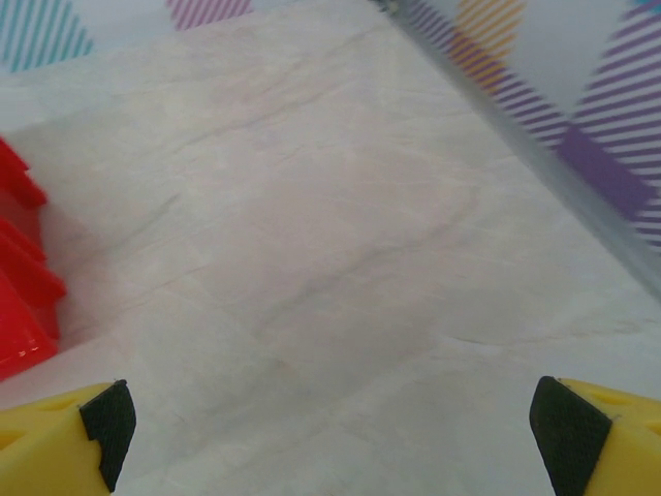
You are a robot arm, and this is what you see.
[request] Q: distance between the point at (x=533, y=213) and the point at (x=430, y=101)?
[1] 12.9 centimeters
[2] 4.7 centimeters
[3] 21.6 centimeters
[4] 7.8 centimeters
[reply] 1
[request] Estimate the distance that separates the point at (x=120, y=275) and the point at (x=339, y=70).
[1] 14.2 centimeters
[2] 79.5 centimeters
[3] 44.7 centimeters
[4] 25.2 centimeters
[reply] 4
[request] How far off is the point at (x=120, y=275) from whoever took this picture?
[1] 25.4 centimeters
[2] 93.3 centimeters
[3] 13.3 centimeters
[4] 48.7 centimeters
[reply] 1
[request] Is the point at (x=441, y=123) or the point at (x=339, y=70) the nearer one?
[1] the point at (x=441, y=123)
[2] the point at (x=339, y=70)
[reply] 1
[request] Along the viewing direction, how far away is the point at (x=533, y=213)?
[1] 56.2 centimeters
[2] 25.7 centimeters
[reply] 2
